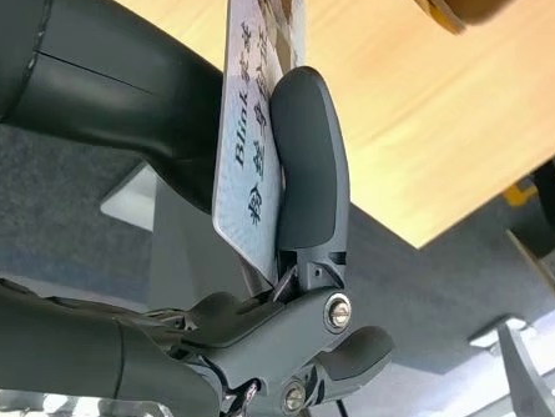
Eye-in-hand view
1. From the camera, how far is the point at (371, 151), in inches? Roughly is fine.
18
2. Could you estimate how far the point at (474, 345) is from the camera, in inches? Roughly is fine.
138
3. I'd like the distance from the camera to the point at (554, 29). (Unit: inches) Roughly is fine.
17
